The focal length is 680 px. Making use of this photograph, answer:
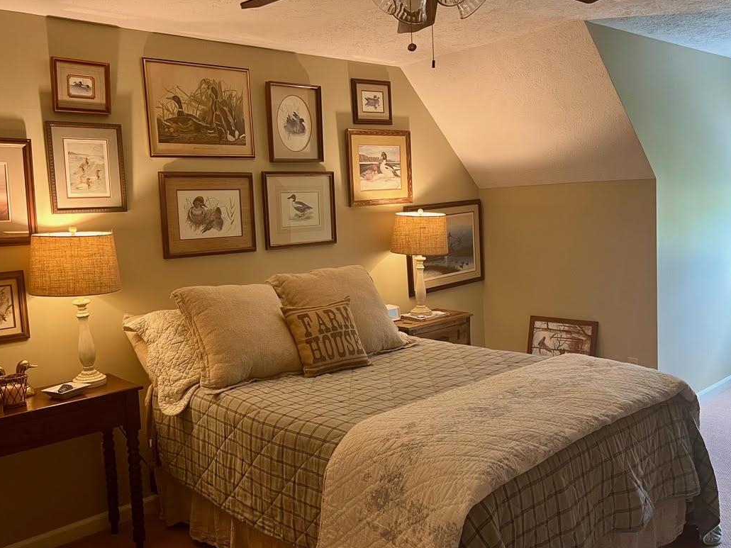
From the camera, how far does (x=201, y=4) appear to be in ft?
9.75

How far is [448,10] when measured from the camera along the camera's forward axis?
3.29m

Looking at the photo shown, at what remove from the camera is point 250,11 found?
3.12 m

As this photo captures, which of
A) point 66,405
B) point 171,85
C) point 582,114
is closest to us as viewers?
point 66,405

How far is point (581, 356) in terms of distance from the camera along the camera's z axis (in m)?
3.08

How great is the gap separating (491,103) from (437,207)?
81 cm

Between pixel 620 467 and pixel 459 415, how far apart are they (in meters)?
0.60

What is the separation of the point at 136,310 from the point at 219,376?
0.76 metres

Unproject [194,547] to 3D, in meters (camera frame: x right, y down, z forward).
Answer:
(-0.76, 1.22, 2.97)

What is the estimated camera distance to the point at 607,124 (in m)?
4.15

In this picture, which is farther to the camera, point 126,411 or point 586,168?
point 586,168

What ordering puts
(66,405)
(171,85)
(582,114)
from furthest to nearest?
1. (582,114)
2. (171,85)
3. (66,405)

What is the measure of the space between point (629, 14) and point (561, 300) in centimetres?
202

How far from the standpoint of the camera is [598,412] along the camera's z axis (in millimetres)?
2361

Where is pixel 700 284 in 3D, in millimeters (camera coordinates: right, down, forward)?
(2327, 75, 4815)

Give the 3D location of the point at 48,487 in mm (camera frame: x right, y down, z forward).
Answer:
(-1452, 978, 3017)

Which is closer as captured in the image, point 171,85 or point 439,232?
point 171,85

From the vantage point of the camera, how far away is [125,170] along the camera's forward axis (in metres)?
3.26

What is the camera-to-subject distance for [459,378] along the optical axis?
2881 millimetres

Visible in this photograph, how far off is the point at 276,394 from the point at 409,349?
97 cm

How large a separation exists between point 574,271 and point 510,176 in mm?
817

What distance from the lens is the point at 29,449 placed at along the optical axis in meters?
2.69

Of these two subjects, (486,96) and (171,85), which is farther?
(486,96)
